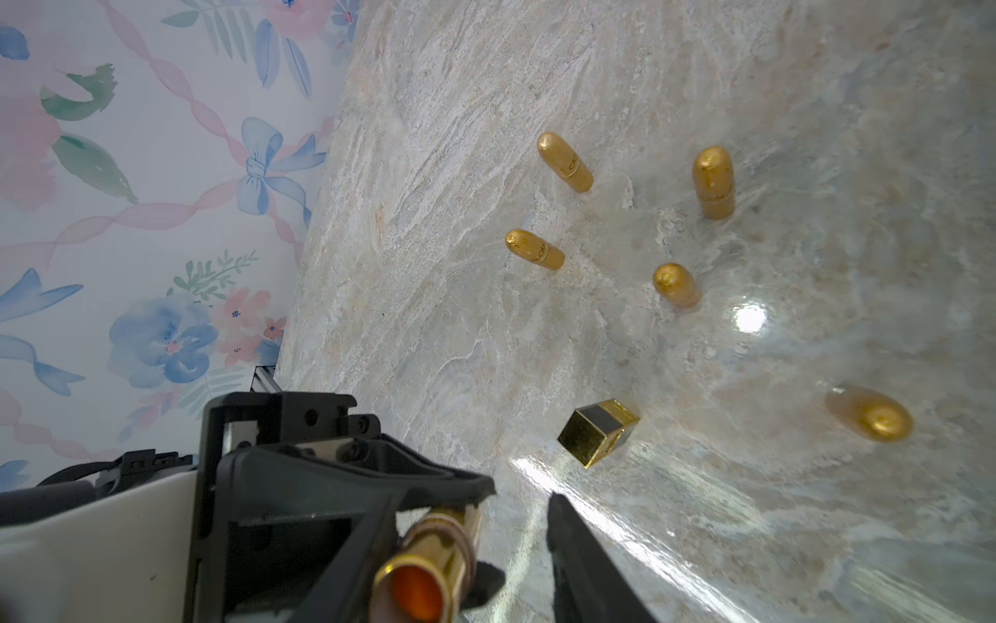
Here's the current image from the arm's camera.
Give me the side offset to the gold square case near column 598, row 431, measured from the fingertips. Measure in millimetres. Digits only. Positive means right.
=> +68
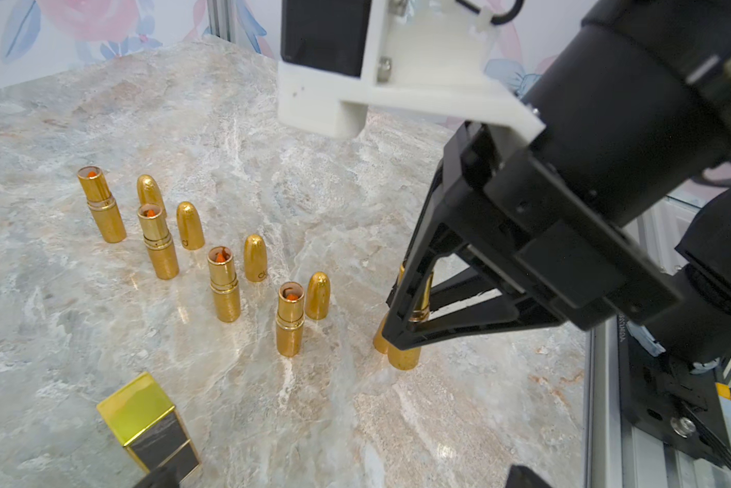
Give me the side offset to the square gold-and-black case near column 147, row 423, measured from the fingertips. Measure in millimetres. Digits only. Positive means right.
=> -80
